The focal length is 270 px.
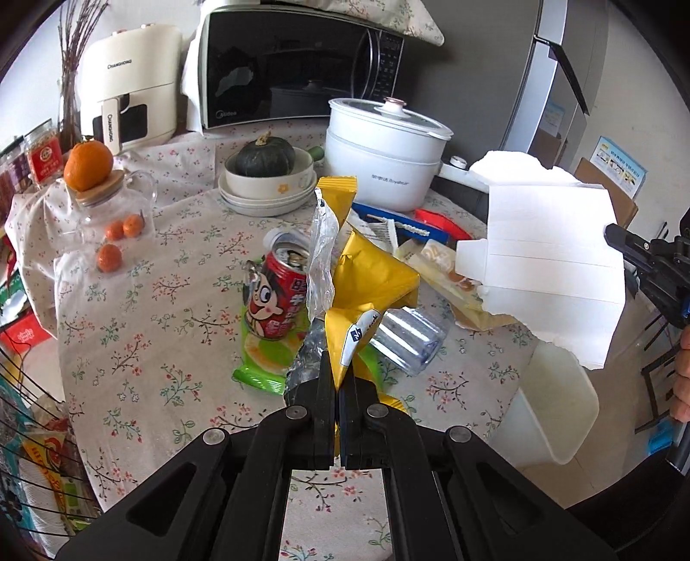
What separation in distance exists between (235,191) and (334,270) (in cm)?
33.3

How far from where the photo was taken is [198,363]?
0.777 ft

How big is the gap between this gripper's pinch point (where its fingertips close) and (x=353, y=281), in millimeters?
41

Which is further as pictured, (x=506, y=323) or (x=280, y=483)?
(x=506, y=323)

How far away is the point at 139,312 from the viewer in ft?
0.848

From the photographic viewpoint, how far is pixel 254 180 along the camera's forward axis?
1.159 ft

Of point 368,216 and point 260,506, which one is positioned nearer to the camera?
point 260,506

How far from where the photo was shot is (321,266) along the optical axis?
0.122 metres

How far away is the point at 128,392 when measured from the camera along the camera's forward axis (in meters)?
0.194

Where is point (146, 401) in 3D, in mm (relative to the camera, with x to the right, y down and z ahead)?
(-189, 109, 195)

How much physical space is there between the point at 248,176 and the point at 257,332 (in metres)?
0.262

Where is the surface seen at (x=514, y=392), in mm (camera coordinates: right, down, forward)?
(222, 128, 261)

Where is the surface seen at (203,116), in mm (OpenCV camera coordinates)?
(-248, -323, 365)

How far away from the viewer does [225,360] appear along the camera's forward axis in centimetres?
24.6

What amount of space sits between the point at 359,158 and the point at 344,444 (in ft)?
1.377

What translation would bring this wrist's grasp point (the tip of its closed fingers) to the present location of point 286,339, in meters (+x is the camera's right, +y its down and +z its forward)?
(-0.051, 0.013, 0.126)

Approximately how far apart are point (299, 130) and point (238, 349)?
1.665ft

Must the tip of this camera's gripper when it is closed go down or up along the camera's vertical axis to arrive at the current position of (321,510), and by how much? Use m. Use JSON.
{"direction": "down", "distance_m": 0.148}

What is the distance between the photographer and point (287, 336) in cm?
25.7

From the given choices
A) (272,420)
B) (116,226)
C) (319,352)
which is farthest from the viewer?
(116,226)

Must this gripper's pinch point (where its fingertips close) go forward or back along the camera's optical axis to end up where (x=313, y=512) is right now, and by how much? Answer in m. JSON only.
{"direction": "forward", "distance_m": 0.033}

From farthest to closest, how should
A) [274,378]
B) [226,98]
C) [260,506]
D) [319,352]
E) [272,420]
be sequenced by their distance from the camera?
[226,98] > [274,378] > [319,352] > [272,420] > [260,506]

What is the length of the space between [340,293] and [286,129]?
54.2 cm

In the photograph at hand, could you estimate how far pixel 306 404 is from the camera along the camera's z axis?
0.285ft

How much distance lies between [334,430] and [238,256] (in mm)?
319

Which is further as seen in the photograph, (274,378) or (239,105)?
(239,105)

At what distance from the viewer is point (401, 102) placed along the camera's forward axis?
38.0cm
